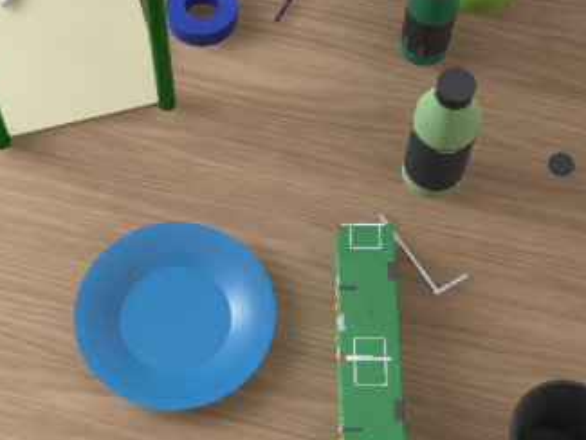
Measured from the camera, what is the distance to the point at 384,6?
1110 millimetres

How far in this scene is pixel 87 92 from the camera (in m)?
1.052

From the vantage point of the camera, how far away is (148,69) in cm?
106.5

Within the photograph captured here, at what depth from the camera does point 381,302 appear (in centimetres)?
93.5

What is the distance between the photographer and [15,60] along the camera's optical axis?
1066mm

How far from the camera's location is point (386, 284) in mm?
942

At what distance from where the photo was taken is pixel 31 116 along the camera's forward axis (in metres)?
1.040

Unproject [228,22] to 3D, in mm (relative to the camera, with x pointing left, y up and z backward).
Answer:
(60, 180, -1074)

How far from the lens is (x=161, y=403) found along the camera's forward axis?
916 millimetres

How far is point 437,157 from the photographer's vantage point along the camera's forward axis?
95.7 centimetres
